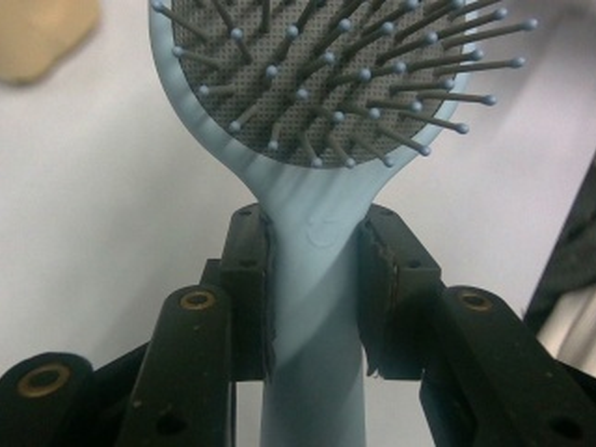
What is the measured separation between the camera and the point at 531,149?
0.276 meters

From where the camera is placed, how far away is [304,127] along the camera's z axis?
8.3cm

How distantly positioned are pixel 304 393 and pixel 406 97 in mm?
68

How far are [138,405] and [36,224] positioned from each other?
214mm

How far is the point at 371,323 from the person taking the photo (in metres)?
0.086

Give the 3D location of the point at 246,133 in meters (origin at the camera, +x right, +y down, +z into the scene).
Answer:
(-0.011, -0.019, 0.084)

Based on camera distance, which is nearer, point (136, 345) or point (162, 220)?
point (136, 345)

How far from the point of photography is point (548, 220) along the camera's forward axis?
260 millimetres

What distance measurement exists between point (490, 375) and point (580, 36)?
14.07 inches

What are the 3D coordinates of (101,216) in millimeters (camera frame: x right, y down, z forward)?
(-113, -4, 225)

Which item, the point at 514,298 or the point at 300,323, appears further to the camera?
the point at 514,298

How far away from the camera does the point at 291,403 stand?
0.310 feet

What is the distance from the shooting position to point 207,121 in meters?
0.083

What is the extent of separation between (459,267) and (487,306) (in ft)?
0.598

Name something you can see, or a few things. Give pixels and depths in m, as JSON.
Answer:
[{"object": "hairbrush handle", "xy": [313, 308], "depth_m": 0.093}]

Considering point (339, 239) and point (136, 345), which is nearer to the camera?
point (339, 239)

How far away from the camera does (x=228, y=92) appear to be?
0.263 ft

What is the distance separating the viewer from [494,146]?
10.78 inches
